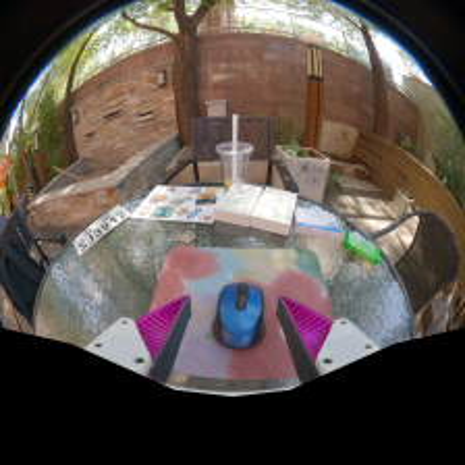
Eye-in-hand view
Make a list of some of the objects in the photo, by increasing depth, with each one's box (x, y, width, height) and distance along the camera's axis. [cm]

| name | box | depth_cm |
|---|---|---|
| blue computer mouse | [212, 282, 54, 67] | 17.9 |
| colorful mouse pad | [152, 247, 182, 133] | 27.3 |
| green plastic case | [343, 230, 37, 34] | 28.4 |
| white box | [295, 208, 50, 33] | 33.5 |
| white box | [251, 187, 46, 48] | 35.0 |
| white box | [214, 183, 50, 43] | 35.9 |
| clear plastic cup | [216, 141, 37, 48] | 41.6 |
| sticker sheet | [131, 185, 93, 39] | 42.7 |
| black chair | [162, 116, 137, 77] | 94.3 |
| white planter | [274, 145, 56, 58] | 145.4 |
| white box | [206, 100, 20, 16] | 241.4 |

